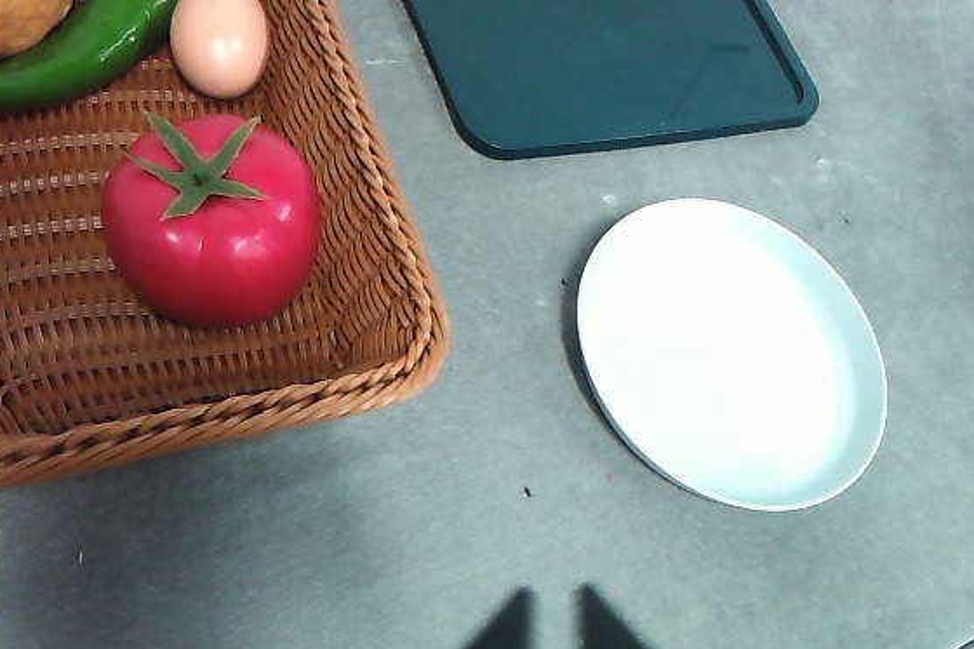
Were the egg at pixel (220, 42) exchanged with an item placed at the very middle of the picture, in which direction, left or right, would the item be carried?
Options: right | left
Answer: left
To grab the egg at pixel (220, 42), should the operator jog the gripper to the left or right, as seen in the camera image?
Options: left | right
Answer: left
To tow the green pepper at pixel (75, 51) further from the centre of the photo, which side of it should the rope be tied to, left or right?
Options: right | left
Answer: left
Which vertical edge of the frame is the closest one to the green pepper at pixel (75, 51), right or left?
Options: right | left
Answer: left
